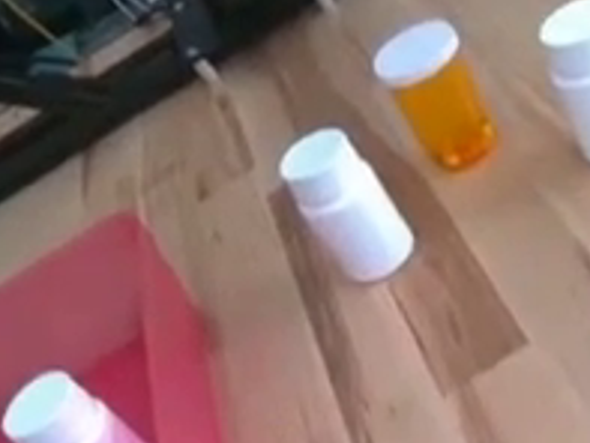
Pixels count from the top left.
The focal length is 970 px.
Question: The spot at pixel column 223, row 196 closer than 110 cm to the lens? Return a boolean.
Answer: true

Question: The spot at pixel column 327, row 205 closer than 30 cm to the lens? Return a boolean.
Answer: false

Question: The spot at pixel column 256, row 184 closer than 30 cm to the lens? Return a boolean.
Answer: false

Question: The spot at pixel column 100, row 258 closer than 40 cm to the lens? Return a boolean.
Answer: false

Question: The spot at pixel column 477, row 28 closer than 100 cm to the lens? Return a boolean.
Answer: true

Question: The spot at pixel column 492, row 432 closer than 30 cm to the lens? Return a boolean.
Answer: false

